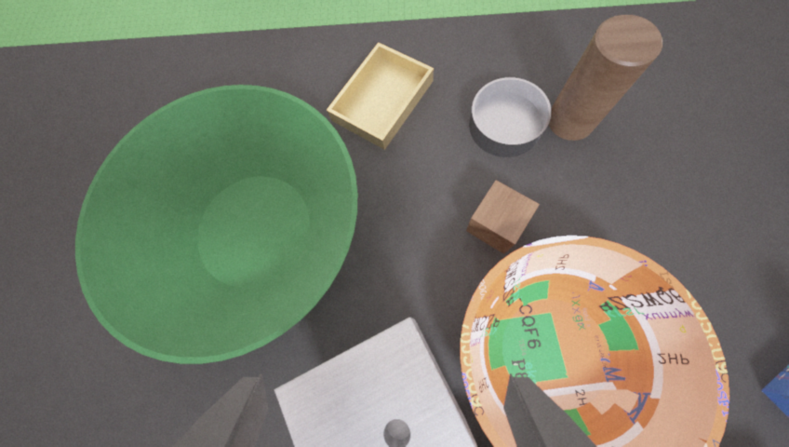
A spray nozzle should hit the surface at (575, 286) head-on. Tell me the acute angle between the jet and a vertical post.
51 deg
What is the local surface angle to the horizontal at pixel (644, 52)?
0 deg
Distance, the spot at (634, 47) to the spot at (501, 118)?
0.09 m
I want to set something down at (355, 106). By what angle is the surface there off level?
0 deg
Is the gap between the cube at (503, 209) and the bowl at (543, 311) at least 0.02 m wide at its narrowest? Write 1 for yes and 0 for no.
0
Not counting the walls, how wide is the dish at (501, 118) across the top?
0.05 m
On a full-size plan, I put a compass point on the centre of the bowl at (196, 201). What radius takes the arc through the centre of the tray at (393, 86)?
0.14 m
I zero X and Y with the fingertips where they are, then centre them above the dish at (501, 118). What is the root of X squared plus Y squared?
0.18 m
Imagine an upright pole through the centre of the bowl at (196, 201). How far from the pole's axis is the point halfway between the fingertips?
0.14 m
